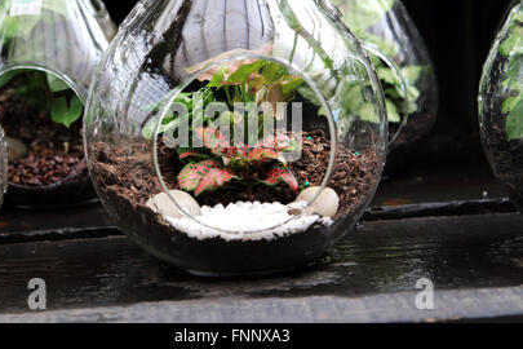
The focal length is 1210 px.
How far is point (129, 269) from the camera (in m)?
0.617
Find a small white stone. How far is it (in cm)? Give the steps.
Location: (173, 207)
Endpoints: (146, 203), (199, 206)
Span in pixels = √((199 − 146)² + (206 − 203)²) = 53 px
Physical span ≈ 2.5 cm
Depth = focal length × physical span / span in pixels = 1210 × 2.5 / 53 = 57.1 cm
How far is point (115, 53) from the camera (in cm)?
60.2
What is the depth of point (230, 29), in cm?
57.1
